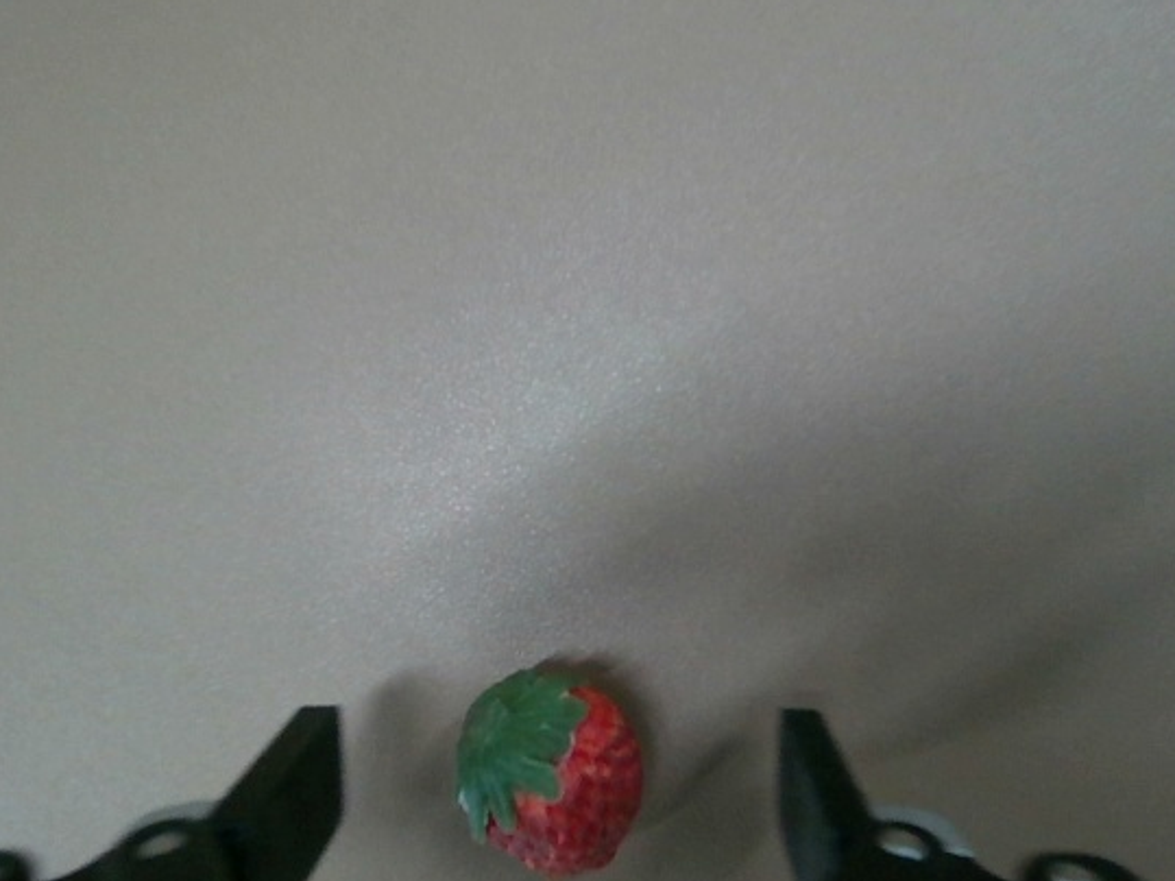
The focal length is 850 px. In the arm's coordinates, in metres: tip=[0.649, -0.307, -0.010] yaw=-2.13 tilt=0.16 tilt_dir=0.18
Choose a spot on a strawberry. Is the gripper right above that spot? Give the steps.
Strawberry: at (550, 777)
Where the gripper would land: (559, 736)
Gap right in the picture ≈ 0.002 m
Gap up in the picture ≈ 0.000 m
Picture right, in the arm's axes = (cos(yaw), sin(yaw)) = (cos(-2.13), sin(-2.13)) = (-0.531, -0.848)
Picture up, in the arm's axes = (-sin(yaw), cos(yaw)) = (0.848, -0.531)
Move = gap right · picture right + gap up · picture up = 0.002 · (-0.531, -0.848) + 0.000 · (0.848, -0.531) = (-0.001, -0.002) m
Target = tip + move = (0.649, -0.307) + (-0.001, -0.002) = (0.648, -0.309) m
Distance to move = √((-0.001)² + (-0.002)²) = 0.002 m
Lined up (within 0.02 m)? 0.002 < 0.02, so yes
